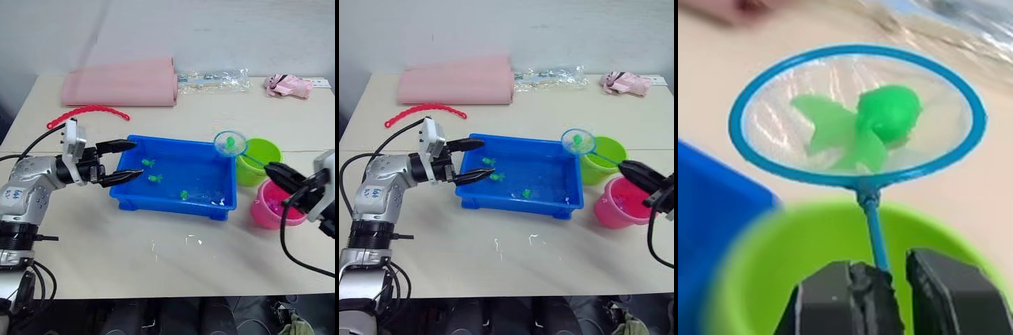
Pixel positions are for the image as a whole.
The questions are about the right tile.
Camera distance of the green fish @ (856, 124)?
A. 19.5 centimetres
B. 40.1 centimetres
A
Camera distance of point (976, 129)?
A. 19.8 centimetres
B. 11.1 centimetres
A
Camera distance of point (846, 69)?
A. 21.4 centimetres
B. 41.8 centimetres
A
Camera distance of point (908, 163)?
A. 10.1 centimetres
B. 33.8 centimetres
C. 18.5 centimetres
C
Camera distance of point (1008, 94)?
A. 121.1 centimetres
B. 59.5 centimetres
B
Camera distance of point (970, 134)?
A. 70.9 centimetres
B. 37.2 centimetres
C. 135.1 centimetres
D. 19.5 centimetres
D
